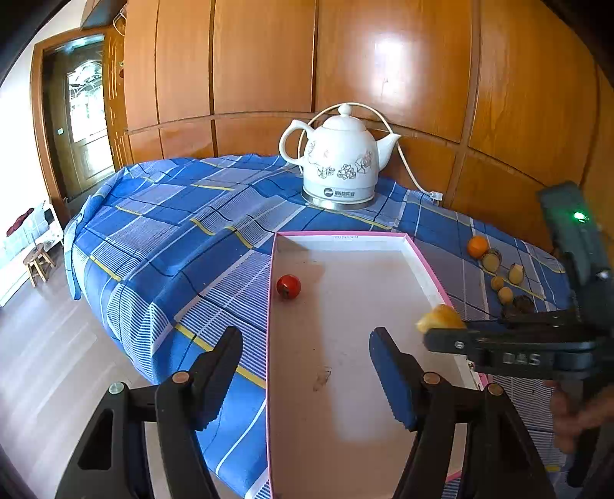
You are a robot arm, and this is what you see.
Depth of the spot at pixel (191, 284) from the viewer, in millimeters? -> 254 millimeters.
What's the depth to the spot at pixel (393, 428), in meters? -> Around 0.150 meters.
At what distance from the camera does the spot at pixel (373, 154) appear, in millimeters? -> Approximately 385 millimeters.
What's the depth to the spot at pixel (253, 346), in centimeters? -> The depth is 21.1 centimeters.
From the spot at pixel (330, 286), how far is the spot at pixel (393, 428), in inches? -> Looks like 6.7 inches.
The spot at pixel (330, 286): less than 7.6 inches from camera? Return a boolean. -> False
